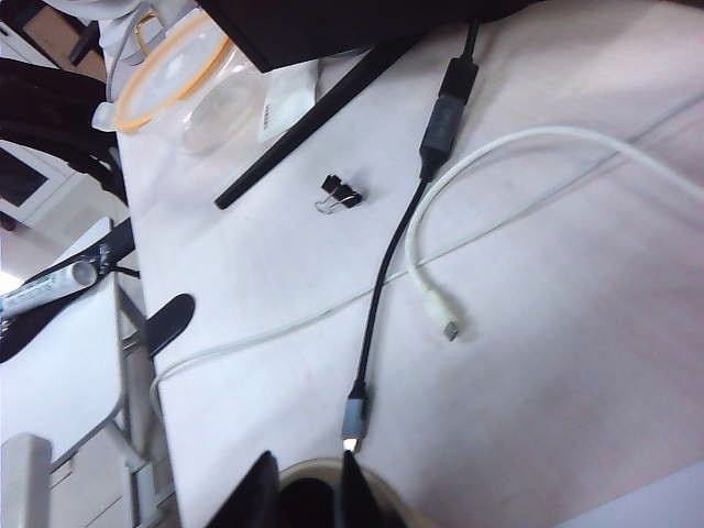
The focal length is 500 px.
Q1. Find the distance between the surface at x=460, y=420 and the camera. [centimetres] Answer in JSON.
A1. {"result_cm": 23.6}

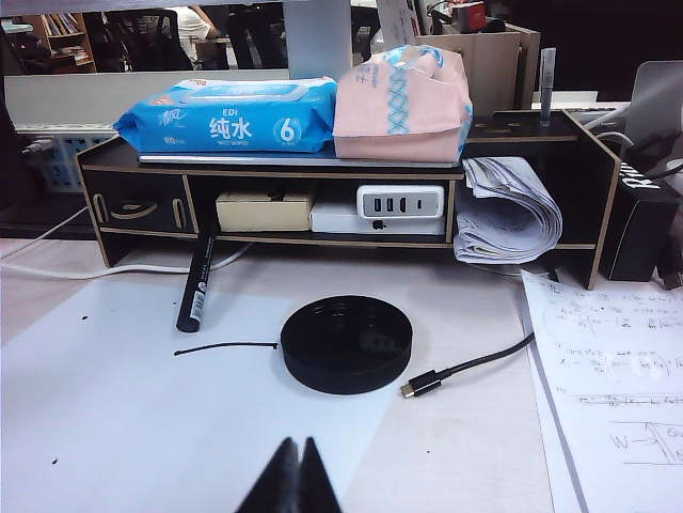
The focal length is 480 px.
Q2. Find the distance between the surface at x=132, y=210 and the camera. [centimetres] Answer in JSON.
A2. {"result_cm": 45.8}

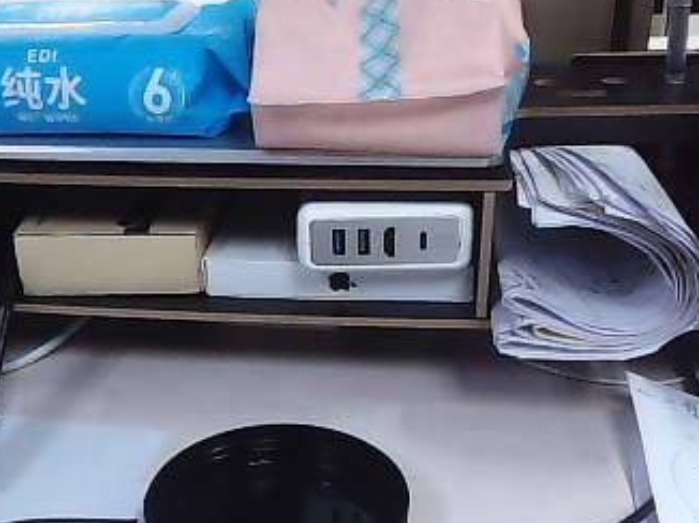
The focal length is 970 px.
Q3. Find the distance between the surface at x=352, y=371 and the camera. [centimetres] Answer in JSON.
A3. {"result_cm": 48.5}

